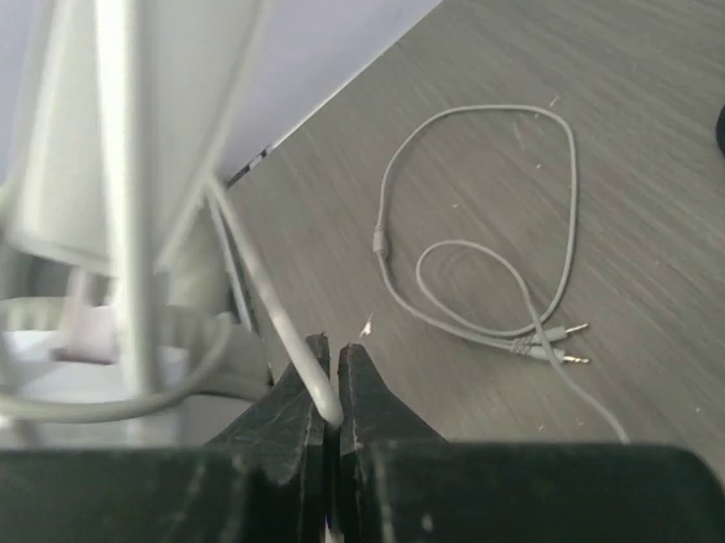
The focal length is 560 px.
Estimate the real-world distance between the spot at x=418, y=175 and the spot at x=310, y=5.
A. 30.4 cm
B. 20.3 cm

A

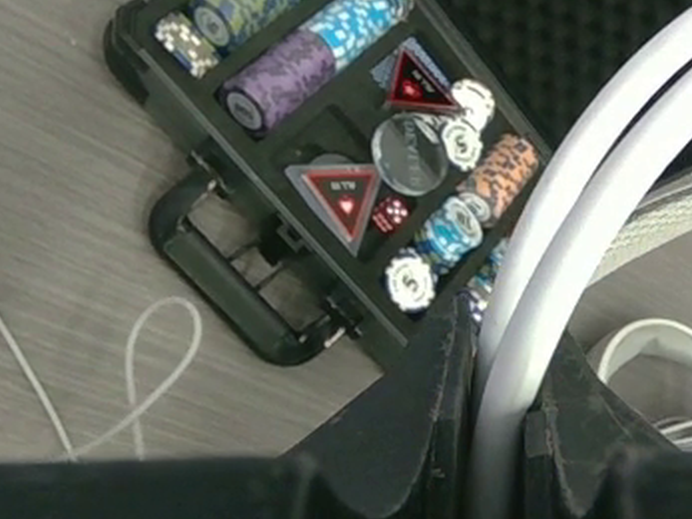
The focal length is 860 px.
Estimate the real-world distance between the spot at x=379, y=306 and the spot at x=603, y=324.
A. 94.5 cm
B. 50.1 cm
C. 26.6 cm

C

